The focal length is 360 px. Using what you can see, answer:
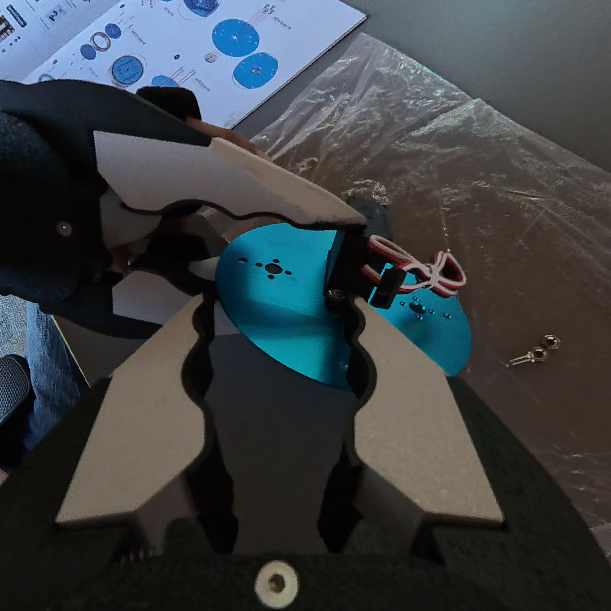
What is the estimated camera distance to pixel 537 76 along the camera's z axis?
24.3 centimetres

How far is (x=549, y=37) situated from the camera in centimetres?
25.3

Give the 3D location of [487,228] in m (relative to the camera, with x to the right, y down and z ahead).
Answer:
(0.099, -0.041, 0.212)

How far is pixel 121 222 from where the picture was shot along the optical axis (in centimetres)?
15.0

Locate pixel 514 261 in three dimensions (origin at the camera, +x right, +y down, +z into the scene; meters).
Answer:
(0.109, -0.022, 0.202)

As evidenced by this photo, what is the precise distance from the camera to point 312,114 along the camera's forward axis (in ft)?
0.868

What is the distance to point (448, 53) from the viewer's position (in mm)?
263

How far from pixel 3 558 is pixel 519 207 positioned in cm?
24.9

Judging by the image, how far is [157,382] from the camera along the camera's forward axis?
3.42 inches

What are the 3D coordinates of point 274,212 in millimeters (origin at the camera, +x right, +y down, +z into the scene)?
(-12, -33, 136)

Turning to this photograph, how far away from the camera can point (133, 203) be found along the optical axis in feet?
0.442

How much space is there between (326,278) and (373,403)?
3.40 inches

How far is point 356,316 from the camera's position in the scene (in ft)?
0.396

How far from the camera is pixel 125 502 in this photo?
0.194 ft

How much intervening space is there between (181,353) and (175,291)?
0.060m

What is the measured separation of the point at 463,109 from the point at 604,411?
0.620ft

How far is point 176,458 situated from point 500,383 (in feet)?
0.540
